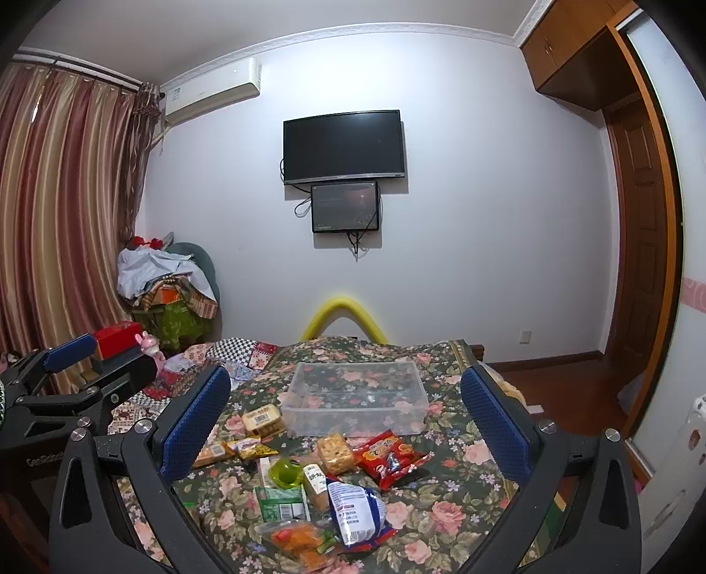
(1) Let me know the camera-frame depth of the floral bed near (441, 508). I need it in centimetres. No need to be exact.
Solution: 26 cm
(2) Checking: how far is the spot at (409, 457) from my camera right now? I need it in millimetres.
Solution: 339 mm
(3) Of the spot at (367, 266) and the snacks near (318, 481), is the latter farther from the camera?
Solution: no
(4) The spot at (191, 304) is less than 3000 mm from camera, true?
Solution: yes
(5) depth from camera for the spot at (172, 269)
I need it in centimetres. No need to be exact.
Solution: 152 cm
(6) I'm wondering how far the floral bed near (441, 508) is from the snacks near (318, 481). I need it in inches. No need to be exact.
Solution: 7 in
